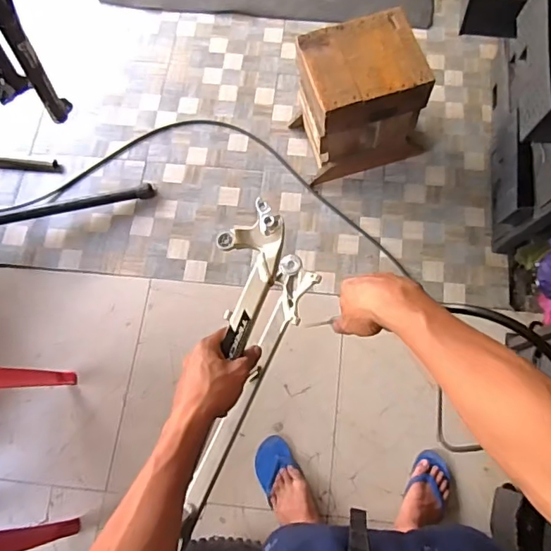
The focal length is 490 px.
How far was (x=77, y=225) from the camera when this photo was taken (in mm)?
1613

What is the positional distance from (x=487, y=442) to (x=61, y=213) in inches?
60.23

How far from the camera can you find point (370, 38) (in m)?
1.25

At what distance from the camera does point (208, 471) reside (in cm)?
68.3

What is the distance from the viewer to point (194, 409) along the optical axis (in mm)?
529

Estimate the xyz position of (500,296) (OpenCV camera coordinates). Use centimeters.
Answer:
(70.0, 6.4, 145.6)

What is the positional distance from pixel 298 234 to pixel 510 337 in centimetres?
71.4

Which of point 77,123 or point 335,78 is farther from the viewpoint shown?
point 77,123

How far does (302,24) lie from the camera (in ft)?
5.92

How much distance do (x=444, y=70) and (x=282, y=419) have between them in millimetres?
1305

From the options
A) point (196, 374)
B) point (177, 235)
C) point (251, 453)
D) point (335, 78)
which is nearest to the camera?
point (196, 374)

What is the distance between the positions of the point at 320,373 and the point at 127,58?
1.30 m

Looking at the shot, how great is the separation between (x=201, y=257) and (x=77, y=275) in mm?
383

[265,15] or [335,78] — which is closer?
[335,78]

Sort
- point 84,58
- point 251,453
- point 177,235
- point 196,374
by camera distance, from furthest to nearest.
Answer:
point 84,58
point 177,235
point 251,453
point 196,374

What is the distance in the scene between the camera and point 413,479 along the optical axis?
1.28 metres

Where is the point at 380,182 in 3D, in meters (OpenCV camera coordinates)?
(0.354, -0.313, 1.585)

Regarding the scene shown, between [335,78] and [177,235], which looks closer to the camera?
[335,78]

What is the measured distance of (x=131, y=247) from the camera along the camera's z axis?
1.58m

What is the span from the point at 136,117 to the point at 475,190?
1.18 meters

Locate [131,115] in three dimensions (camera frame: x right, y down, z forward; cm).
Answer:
(-48.8, -55.6, 171.2)

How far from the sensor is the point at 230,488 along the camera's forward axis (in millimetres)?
1367

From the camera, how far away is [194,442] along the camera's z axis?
51.6 cm
